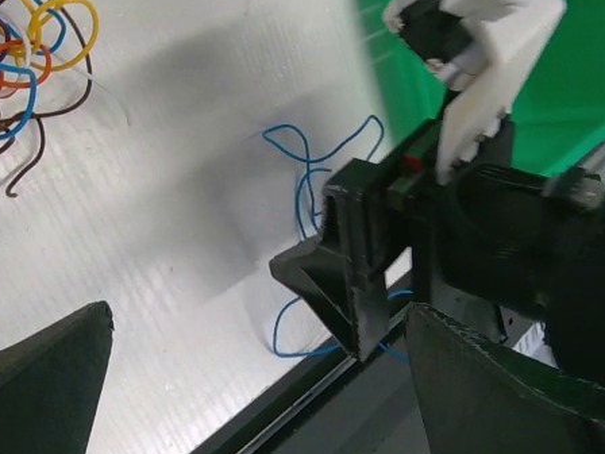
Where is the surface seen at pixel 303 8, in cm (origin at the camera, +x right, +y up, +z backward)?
(0.0, 12.9, -32.0)

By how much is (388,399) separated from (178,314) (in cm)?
18.9

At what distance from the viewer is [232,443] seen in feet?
1.033

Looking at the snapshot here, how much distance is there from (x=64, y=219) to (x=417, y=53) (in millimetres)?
170

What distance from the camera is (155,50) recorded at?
10.41 inches

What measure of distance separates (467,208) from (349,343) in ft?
0.305

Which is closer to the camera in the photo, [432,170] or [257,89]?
[432,170]

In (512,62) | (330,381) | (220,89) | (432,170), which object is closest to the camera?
(512,62)

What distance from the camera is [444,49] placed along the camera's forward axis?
0.180 metres

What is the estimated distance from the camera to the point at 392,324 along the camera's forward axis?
0.395 m

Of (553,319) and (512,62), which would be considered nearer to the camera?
(553,319)

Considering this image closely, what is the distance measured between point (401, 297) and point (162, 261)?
191mm

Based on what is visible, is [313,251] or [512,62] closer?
[512,62]

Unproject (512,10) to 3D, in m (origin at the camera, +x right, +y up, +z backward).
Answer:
(0.065, 0.067, -0.173)

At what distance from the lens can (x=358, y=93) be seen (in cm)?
35.5

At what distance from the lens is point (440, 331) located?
12.3 cm

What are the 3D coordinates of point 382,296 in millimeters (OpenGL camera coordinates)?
(35, -31, -239)

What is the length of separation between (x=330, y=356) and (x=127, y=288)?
0.155 m

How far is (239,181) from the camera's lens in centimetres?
30.2

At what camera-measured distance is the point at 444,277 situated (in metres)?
0.224

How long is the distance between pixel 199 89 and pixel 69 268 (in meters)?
0.114

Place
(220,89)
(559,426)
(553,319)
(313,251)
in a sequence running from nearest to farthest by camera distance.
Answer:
(559,426), (553,319), (313,251), (220,89)

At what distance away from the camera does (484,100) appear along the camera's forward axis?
186 mm
